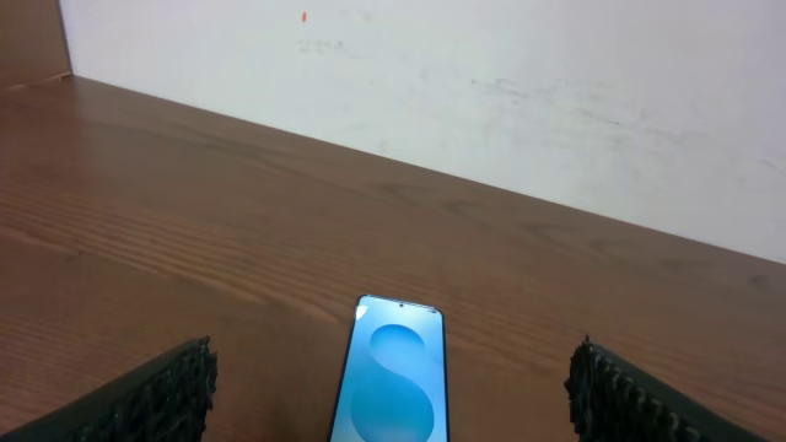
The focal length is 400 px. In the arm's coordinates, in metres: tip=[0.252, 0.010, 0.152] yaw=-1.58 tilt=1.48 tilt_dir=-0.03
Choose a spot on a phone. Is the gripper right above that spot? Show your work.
Phone: pixel (391, 400)
Where the gripper would land: below the picture
Error right in the picture ≈ 0.034 m
Error up in the picture ≈ 0.098 m
Picture right, in the arm's axes = (cos(yaw), sin(yaw)) = (cos(-1.58), sin(-1.58)) = (-0.009, -1.000)
Picture up, in the arm's axes = (-sin(yaw), cos(yaw)) = (1.000, -0.009)
Move = error right × picture right + error up × picture up = 0.034 × (-0.009, -1.000) + 0.098 × (1.000, -0.009) = (0.098, -0.035) m
New position = tip + move = (0.252, 0.010) + (0.098, -0.035) = (0.350, -0.025) m
Length of the move = √(0.098² + (-0.035)²) = 0.104 m
Lined up (within 0.02 m)? 0.104 ≥ 0.02, so no
